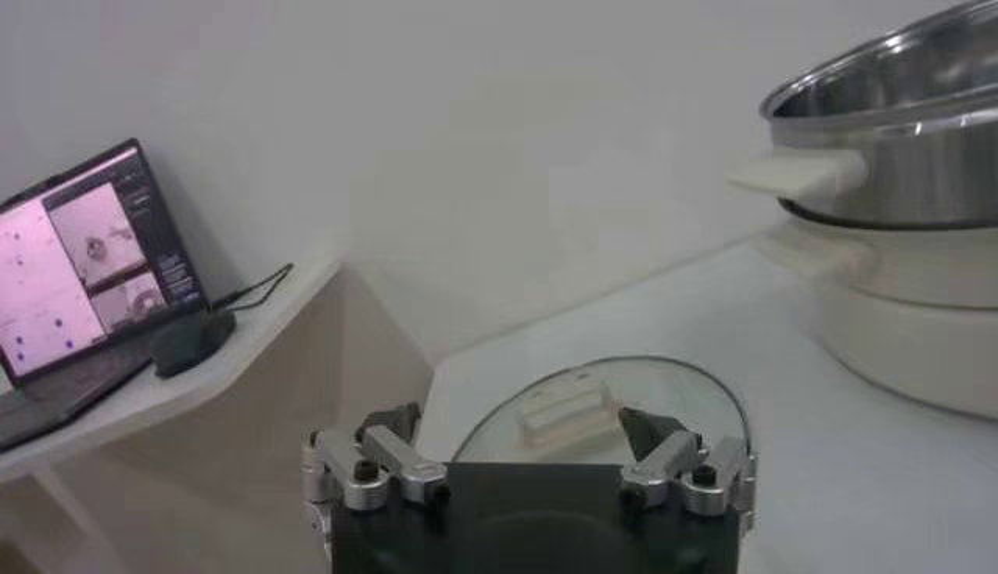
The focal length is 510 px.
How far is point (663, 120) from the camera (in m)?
0.657
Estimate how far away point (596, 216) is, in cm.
70.1
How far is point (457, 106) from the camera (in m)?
0.656
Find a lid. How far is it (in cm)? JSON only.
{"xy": [555, 425], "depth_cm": 44.4}
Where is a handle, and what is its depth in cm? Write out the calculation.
Position in the image: (791, 173)
Opposite edges: (735, 173), (867, 173)
Span in the image = 867 - 735 = 132 px
Physical span: about 8.3 cm
Distance = focal length * physical span / span in the image = 510 * 8.3 / 132 = 32.1 cm
